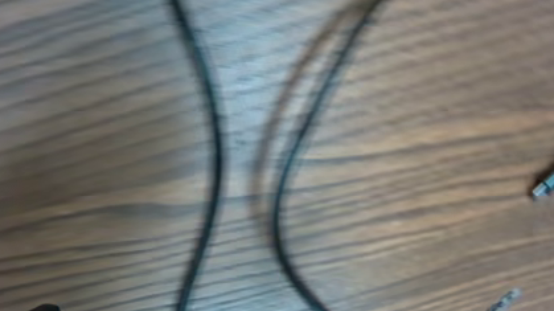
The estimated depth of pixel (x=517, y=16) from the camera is 8.3 in.
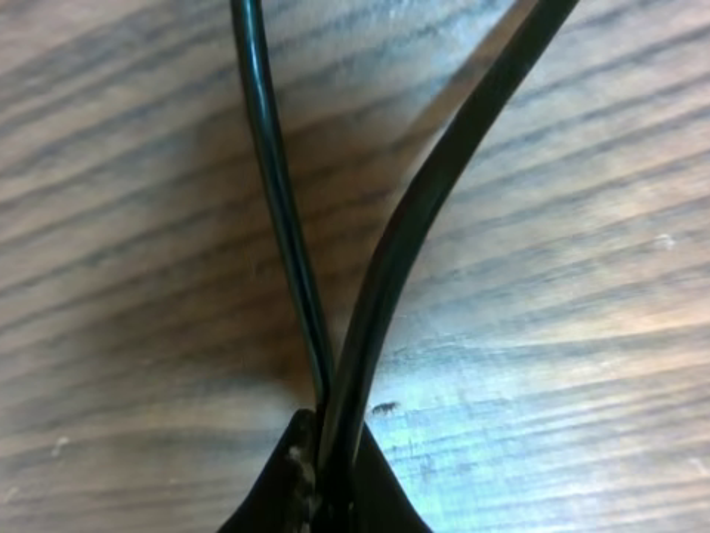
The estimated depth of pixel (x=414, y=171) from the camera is 3.6 in.
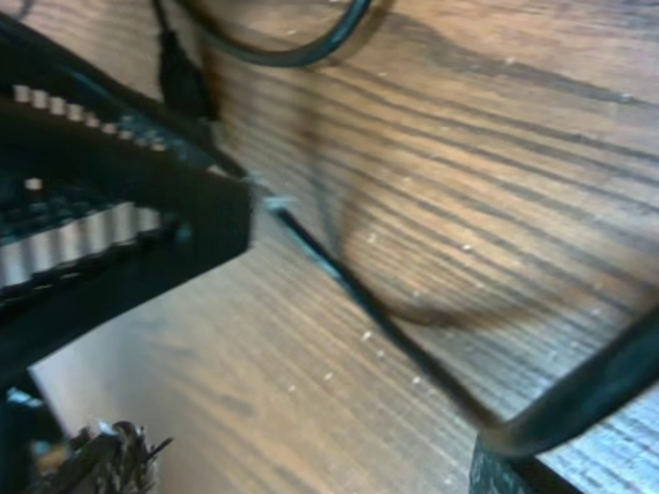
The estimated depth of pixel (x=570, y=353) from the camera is 4.4 in.
